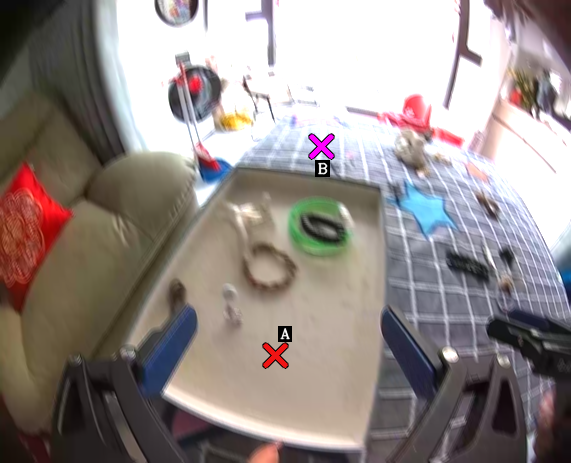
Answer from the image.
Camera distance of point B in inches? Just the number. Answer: 16.3
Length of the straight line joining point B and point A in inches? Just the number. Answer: 15.3
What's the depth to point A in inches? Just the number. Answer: 6.8
